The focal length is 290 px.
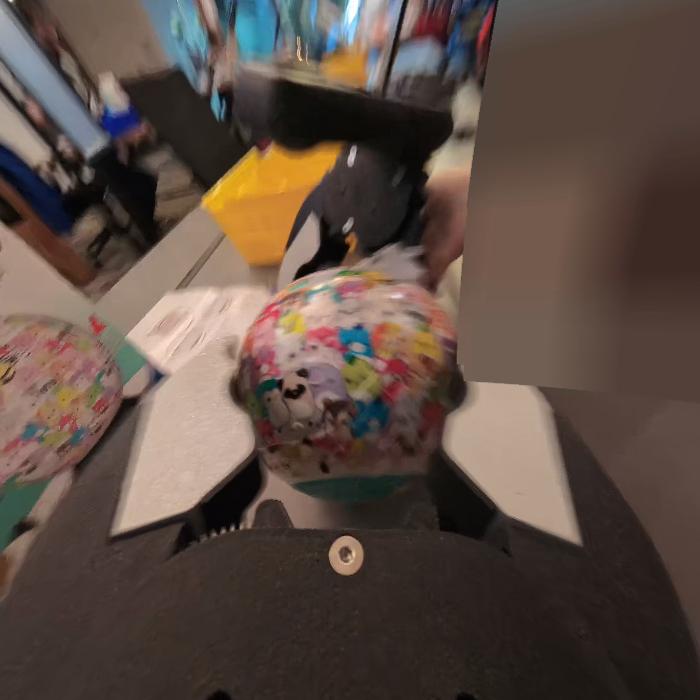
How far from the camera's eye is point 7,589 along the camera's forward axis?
7.35 inches

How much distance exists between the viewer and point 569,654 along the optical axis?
0.131 feet

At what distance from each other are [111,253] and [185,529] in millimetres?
3673

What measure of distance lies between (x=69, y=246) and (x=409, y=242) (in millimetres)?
3225

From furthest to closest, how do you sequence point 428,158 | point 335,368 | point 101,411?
point 101,411 → point 428,158 → point 335,368

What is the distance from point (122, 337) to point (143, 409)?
24.5cm

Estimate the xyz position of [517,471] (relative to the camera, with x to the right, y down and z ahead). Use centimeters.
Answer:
(3.9, 2.8, 6.8)

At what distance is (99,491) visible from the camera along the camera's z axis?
6.2cm

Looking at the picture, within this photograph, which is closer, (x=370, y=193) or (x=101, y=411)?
(x=370, y=193)

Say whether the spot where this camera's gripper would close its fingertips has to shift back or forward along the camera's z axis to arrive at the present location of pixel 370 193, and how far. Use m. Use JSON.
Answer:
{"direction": "forward", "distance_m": 0.034}

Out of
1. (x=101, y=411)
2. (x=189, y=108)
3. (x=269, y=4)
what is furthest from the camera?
(x=269, y=4)

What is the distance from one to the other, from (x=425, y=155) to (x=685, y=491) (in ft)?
0.753

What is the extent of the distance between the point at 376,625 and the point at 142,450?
0.206 feet

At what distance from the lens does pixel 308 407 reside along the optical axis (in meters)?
0.108

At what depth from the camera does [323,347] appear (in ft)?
0.361

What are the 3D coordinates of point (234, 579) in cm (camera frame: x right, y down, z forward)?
(-1.8, 3.6, 4.6)

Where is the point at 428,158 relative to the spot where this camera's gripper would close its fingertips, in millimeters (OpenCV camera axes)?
(45, -99, 22)

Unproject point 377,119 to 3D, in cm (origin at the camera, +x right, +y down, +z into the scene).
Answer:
(1.3, -10.5, 13.4)

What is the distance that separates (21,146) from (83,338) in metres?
3.321

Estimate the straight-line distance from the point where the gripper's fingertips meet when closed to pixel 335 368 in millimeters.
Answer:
39

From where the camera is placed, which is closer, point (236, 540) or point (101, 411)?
point (236, 540)

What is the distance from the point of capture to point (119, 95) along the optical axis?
171.7 cm

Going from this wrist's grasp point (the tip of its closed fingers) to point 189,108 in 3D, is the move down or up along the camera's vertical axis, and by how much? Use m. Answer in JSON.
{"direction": "up", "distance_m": 0.941}

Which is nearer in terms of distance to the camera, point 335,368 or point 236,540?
point 236,540

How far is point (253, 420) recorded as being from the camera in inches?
4.59

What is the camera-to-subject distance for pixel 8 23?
59.8cm

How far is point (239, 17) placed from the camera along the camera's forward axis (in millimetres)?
2713
